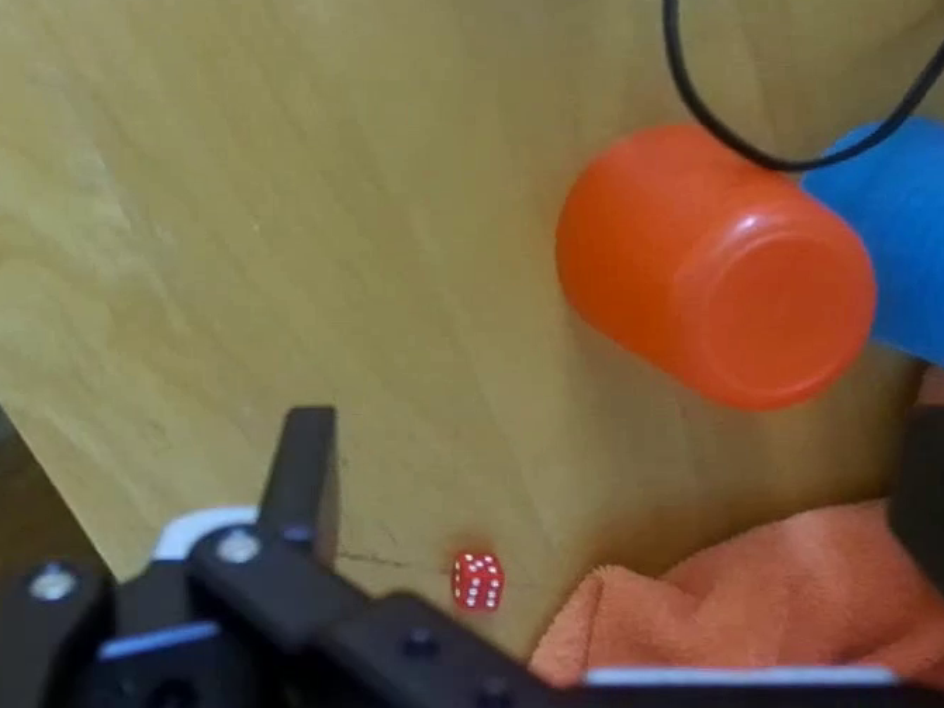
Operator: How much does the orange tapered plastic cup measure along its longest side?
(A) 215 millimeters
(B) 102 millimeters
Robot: (B) 102 millimeters
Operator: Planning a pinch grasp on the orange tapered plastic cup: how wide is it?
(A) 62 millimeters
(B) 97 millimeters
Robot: (A) 62 millimeters
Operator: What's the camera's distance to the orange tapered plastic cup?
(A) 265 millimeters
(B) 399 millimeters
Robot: (A) 265 millimeters
